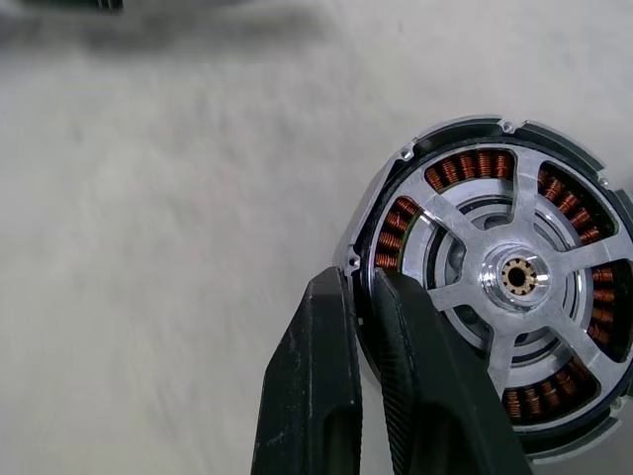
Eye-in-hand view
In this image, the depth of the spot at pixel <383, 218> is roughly one hundred two millimetres.
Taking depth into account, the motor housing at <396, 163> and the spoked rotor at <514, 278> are forty-two millimetres apart.
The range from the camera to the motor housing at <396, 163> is one hundred six millimetres.
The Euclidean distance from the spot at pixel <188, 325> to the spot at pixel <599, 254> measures one hundred forty-seven millimetres.
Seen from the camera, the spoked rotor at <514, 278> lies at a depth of ninety-eight millimetres.
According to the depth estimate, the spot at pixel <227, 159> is one hundred ninety-three millimetres from the camera.
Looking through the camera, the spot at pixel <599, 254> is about one hundred millimetres away.
